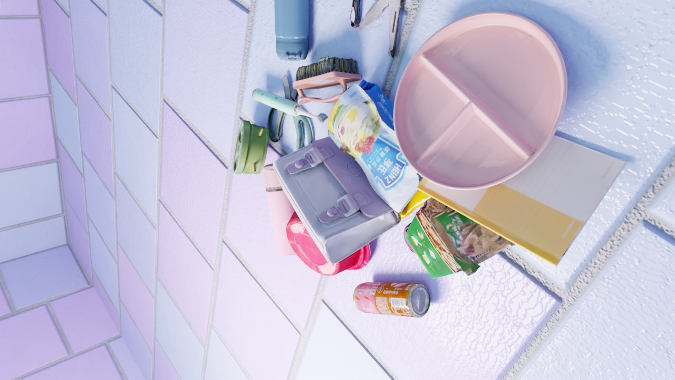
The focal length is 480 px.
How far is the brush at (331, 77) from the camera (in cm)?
85.8
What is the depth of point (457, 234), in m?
0.650
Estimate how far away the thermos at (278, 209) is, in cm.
105.6
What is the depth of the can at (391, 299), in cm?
86.8
